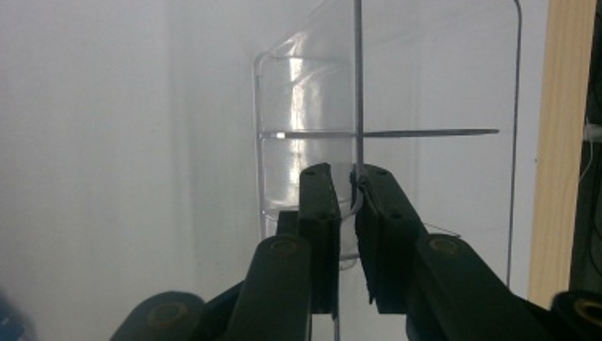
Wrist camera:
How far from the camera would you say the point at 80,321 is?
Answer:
Maybe 0.161 metres.
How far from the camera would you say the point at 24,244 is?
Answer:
Maybe 0.150 metres.
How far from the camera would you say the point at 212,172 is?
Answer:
Maybe 0.176 metres.
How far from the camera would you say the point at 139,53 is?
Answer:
Maybe 0.159 metres.
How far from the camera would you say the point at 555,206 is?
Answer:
Maybe 0.311 metres.
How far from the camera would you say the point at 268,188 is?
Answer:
Maybe 0.189 metres.
